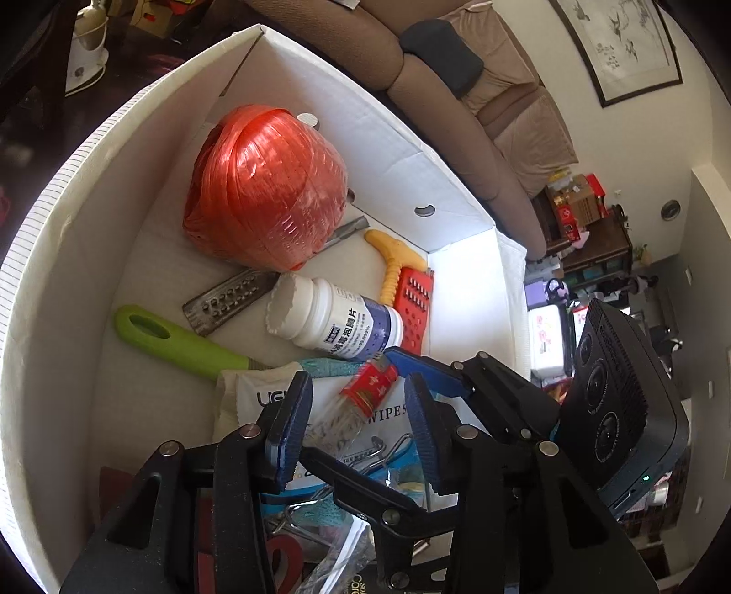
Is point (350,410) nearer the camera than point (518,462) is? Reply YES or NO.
NO
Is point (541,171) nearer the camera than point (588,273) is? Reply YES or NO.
YES
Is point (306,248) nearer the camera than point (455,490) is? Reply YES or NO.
NO
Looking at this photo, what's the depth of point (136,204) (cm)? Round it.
10 centimetres
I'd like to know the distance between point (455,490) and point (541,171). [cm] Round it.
184 centimetres
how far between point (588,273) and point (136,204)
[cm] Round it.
319 centimetres
